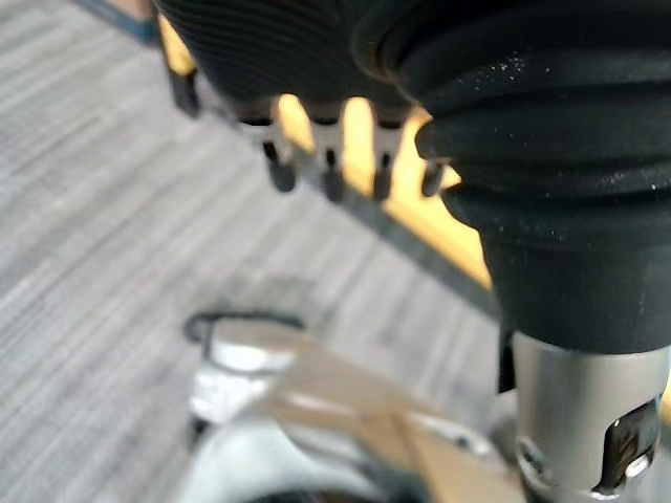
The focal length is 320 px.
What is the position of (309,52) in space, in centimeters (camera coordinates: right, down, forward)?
(-1.0, -5.3, 8.0)

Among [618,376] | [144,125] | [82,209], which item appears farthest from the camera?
[144,125]

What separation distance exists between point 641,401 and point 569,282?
3.5cm

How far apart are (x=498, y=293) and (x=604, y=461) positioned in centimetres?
5.0

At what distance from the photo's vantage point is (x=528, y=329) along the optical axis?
2.90 inches

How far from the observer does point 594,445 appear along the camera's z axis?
0.078 metres

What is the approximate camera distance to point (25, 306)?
0.465 m

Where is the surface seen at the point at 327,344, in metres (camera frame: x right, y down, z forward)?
(-0.037, 0.156, 0.596)

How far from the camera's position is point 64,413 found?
444mm

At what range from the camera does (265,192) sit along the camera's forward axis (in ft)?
2.130

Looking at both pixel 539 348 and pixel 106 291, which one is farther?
pixel 106 291

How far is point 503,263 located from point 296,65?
0.241ft

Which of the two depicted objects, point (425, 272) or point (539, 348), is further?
point (425, 272)

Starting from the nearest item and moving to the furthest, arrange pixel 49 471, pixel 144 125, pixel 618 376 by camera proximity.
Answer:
pixel 618 376
pixel 49 471
pixel 144 125

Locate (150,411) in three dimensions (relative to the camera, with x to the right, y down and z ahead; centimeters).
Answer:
(-29.7, 22.7, 47.8)

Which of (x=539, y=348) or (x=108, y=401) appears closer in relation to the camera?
(x=539, y=348)

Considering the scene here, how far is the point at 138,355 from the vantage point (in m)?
0.493

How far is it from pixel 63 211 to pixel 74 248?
71 millimetres

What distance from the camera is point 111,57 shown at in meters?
0.637

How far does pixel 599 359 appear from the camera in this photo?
67 millimetres

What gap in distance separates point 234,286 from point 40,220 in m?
0.318

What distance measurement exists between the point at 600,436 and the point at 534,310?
0.121 ft

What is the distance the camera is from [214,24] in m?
0.076
